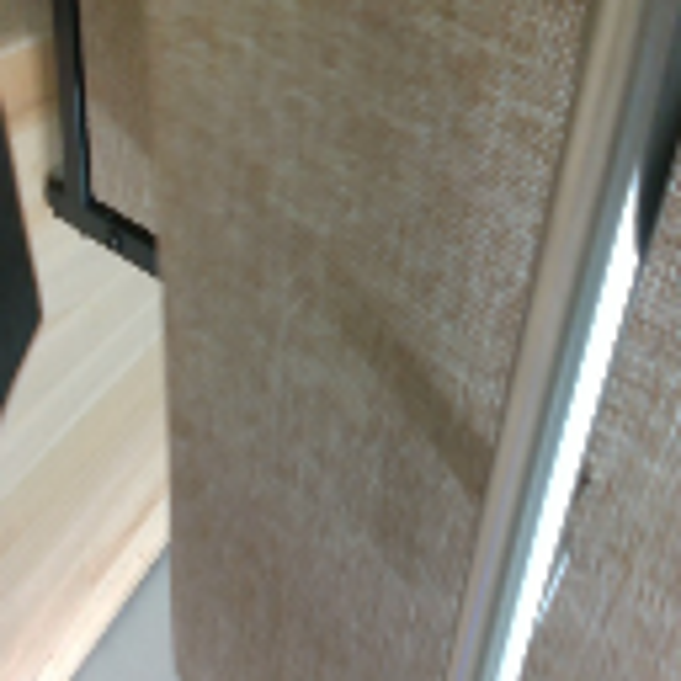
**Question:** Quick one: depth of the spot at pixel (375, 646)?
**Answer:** 172 mm

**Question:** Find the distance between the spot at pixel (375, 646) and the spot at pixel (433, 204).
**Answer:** 92 mm

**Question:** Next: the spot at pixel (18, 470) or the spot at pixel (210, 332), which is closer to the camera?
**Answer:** the spot at pixel (210, 332)

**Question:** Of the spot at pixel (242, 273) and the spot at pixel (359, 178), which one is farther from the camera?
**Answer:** the spot at pixel (242, 273)

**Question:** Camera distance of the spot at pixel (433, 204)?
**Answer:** 127 mm

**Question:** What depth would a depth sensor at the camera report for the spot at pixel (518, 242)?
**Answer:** 120 mm

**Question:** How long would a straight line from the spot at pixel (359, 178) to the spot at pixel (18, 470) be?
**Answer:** 409 mm

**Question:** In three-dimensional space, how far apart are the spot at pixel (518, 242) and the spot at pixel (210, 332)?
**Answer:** 85 mm

